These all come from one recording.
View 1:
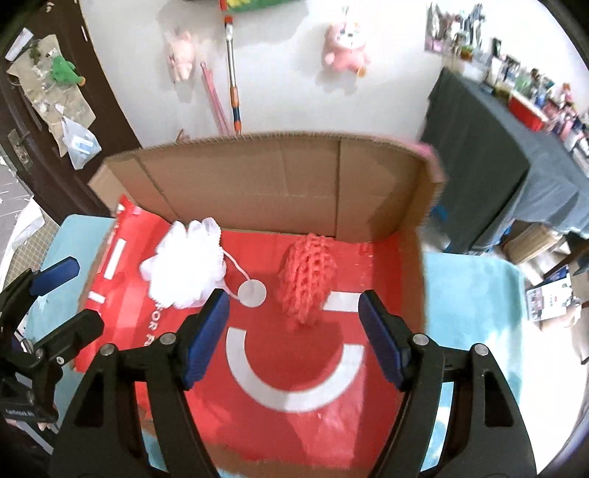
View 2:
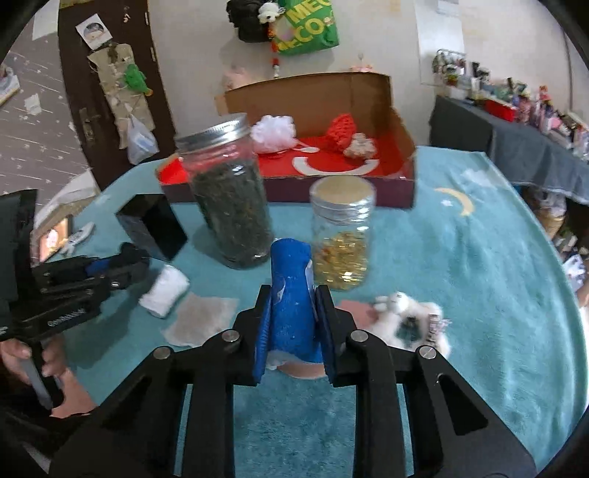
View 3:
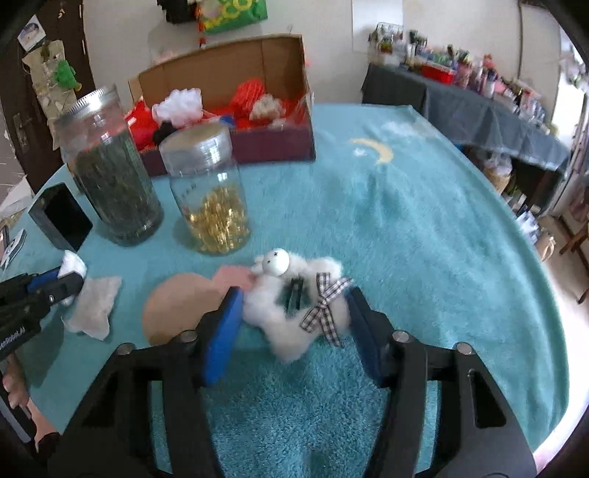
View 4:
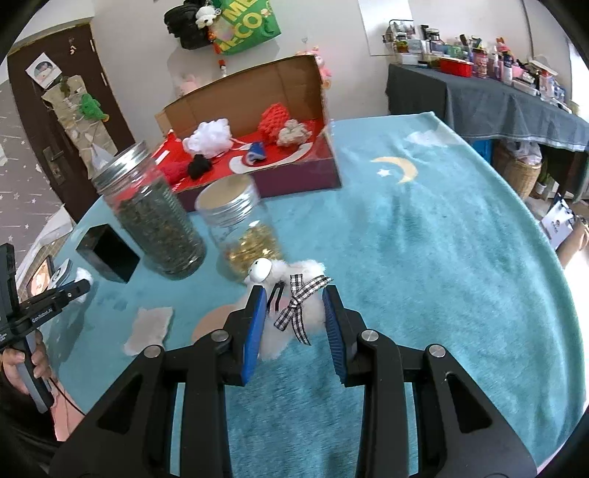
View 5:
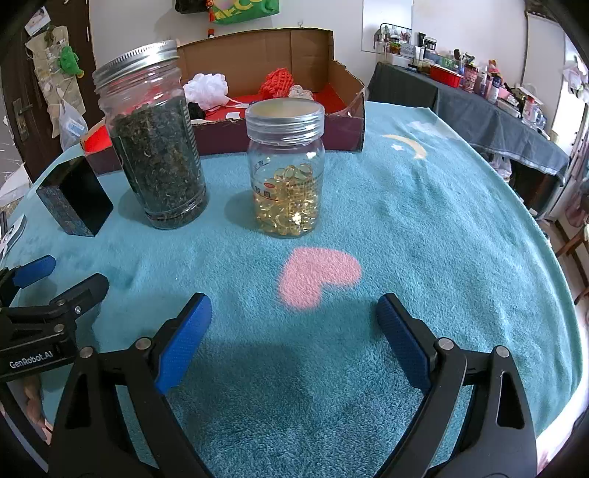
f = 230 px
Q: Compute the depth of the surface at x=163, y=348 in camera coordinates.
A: Estimated at 6.5cm.
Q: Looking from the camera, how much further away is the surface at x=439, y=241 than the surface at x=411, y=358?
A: It's 6.9cm deeper.
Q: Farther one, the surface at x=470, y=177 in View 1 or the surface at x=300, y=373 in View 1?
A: The farther one is the surface at x=470, y=177 in View 1.
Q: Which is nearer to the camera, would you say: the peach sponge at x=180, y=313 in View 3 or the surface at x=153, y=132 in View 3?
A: The closer one is the peach sponge at x=180, y=313 in View 3.
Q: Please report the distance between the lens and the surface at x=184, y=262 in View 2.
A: 22.4cm from the camera.
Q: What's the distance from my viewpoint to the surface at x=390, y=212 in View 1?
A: Maybe 20.7cm.
